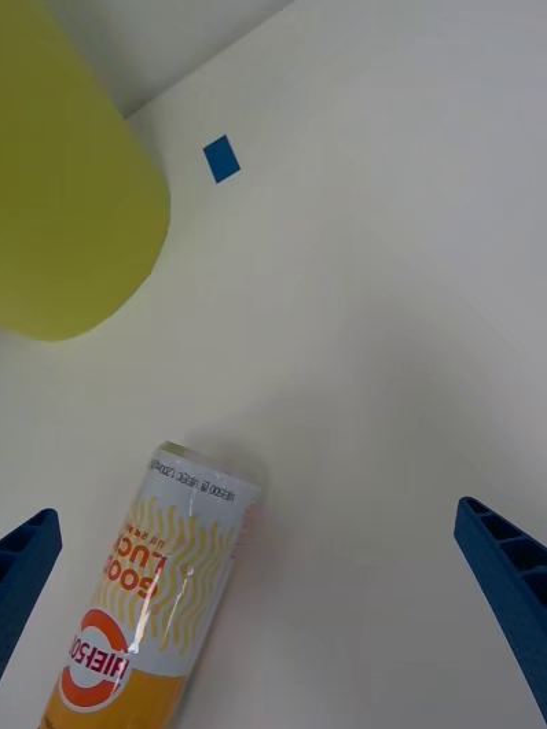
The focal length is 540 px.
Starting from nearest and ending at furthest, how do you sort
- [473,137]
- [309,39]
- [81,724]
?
[81,724] → [473,137] → [309,39]

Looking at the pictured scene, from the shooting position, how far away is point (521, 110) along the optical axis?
0.958 feet

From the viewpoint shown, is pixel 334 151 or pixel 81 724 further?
pixel 334 151

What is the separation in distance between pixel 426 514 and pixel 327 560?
4.9 centimetres

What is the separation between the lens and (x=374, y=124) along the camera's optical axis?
0.326m

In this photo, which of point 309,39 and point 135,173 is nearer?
point 135,173

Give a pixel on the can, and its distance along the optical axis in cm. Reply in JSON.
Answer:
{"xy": [150, 623], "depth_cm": 21.4}

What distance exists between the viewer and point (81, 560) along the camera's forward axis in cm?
28.9

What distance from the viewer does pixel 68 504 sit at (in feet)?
1.003

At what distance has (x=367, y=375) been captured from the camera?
0.269m

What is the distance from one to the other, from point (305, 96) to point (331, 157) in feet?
0.196

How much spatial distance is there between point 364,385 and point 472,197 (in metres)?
0.115

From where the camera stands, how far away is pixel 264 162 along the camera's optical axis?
0.348 m

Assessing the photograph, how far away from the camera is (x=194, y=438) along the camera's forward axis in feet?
0.955

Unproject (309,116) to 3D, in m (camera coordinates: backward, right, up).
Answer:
(-0.349, 0.023, 0.160)

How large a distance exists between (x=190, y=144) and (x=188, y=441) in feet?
0.711

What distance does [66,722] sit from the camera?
206mm

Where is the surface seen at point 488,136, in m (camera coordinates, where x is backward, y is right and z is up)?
(-0.293, 0.116, 0.123)
